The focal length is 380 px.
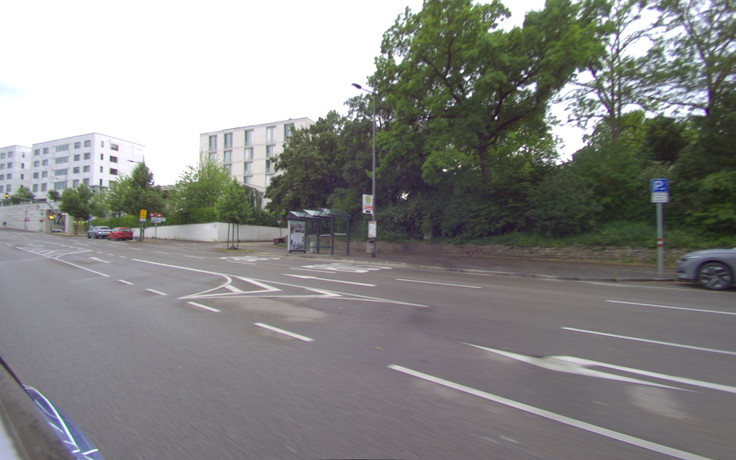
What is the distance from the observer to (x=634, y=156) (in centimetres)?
1888

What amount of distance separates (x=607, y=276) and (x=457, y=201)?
1148cm

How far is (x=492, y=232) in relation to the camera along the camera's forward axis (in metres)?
23.7

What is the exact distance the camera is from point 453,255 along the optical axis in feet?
76.2

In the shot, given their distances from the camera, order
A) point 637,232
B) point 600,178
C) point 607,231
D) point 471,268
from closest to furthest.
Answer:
point 471,268
point 637,232
point 607,231
point 600,178

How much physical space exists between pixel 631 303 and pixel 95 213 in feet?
274

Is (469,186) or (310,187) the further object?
(310,187)

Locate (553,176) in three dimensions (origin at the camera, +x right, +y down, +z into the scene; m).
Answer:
(9.66, -2.56, 19.29)

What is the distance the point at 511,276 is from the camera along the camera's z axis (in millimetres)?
13187

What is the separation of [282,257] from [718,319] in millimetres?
20184

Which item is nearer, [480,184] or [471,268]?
[471,268]

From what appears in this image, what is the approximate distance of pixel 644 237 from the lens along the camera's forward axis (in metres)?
16.7

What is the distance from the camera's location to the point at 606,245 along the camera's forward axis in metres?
17.6

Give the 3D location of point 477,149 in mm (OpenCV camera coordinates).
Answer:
(9110, -6064, 30250)

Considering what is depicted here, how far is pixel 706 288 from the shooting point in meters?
9.87

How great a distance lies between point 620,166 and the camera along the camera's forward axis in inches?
760

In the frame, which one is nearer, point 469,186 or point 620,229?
point 620,229

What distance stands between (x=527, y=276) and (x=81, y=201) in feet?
218

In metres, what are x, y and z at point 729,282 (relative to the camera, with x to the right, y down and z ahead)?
(9.25, 1.32, 9.63)

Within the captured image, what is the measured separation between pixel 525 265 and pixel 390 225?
1272cm

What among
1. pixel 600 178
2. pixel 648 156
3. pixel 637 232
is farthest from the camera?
pixel 648 156

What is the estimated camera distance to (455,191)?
976 inches

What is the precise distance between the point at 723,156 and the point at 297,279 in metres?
17.9
